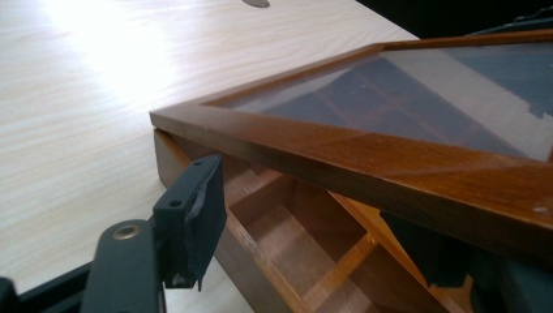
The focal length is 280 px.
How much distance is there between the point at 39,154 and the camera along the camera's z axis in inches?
7.77

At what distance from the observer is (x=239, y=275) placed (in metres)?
0.158

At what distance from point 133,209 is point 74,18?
26.0 cm

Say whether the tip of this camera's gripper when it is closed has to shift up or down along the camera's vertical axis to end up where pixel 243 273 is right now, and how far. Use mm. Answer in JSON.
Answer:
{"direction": "down", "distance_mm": 55}

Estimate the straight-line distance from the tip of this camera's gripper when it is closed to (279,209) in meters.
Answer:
0.105

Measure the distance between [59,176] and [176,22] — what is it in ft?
0.821

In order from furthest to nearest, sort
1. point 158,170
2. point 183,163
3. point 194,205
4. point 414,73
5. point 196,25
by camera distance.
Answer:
point 196,25
point 414,73
point 158,170
point 183,163
point 194,205

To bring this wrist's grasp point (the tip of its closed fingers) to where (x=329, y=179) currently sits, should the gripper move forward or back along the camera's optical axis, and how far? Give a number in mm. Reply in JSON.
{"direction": "back", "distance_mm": 37}

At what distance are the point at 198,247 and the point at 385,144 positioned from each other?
0.059m

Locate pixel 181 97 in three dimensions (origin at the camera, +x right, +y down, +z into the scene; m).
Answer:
(-0.091, -0.057, 0.271)

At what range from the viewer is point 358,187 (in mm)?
70

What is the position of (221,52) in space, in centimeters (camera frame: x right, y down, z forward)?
(-6.7, -12.5, 33.9)

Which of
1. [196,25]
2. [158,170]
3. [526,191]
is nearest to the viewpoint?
[526,191]

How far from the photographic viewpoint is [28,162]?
19.2 cm

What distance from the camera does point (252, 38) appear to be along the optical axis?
380 mm

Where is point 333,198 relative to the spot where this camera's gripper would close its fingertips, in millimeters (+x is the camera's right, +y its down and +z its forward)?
(25, 18, 57)

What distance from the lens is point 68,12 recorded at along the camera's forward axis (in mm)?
317

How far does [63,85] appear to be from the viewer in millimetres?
244

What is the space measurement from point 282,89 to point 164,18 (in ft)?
0.778

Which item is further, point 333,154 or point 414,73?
point 414,73

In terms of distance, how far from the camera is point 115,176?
0.656ft

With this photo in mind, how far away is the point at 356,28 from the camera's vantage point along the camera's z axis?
0.496 meters

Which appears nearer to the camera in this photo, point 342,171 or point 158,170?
point 342,171

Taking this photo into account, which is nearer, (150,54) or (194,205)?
(194,205)

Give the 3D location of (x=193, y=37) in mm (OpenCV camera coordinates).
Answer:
(-102, -147, 347)

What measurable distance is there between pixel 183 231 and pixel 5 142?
21.3 centimetres

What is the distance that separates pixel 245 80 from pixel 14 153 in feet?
0.678
